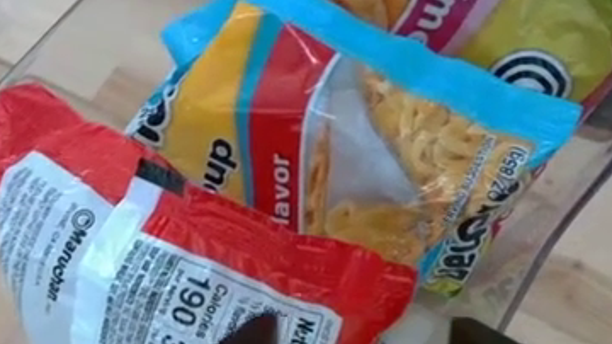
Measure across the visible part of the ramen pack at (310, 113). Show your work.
True size: about 10.5 cm
Edges: (172, 53), (512, 201)
Size in pixels = sqrt((512 - 172)^2 + (201 - 53)^2) = 371 px
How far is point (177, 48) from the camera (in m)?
0.161
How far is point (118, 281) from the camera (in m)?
0.125
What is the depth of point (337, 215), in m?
0.145
